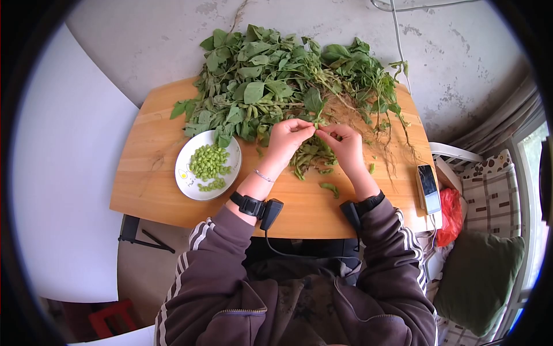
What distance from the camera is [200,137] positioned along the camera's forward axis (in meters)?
0.475

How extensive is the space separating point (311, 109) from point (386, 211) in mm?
322

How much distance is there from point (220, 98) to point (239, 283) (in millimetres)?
476

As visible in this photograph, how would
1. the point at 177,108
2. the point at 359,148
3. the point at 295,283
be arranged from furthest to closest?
the point at 177,108 > the point at 359,148 > the point at 295,283

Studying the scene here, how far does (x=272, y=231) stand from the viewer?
41.4cm

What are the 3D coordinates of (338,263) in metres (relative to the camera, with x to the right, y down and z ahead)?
(0.174, 0.264, 0.508)

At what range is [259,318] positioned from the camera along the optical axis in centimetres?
17.0

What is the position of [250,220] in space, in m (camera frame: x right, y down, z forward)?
(-0.069, 0.081, 0.359)

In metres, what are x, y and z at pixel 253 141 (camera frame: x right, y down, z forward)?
(-0.083, -0.109, 0.475)

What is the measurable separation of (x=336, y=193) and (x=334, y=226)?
81mm

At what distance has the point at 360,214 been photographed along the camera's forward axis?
1.193ft

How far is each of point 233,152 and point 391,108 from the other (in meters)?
0.491

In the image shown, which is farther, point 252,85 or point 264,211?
point 252,85

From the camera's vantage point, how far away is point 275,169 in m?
0.363

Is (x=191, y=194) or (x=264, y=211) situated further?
(x=191, y=194)

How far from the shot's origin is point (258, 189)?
360 millimetres

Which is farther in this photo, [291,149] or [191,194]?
[191,194]

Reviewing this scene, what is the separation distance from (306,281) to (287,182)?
24.0 cm

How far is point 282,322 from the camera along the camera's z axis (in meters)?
0.192

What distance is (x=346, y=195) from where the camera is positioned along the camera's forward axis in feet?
1.390

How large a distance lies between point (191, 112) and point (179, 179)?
0.829 ft

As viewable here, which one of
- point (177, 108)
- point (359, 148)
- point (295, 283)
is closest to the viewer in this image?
point (295, 283)

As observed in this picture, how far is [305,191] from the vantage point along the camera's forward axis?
435 mm
